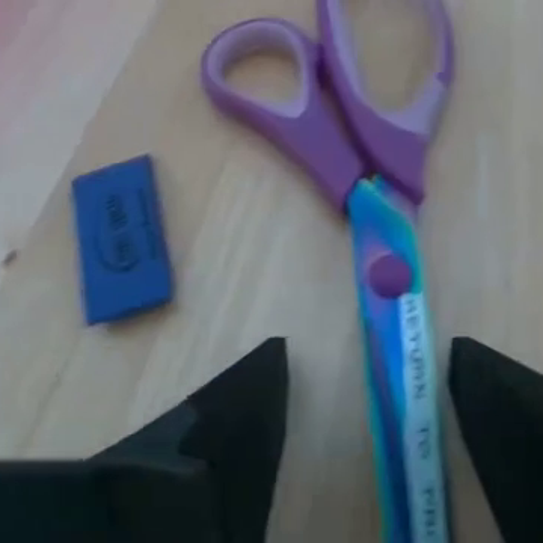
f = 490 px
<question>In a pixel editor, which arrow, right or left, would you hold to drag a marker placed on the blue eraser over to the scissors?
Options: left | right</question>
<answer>right</answer>
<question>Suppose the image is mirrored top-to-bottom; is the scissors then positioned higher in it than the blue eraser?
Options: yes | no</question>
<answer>no</answer>
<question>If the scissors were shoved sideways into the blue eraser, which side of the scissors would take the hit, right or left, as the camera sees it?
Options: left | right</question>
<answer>left</answer>
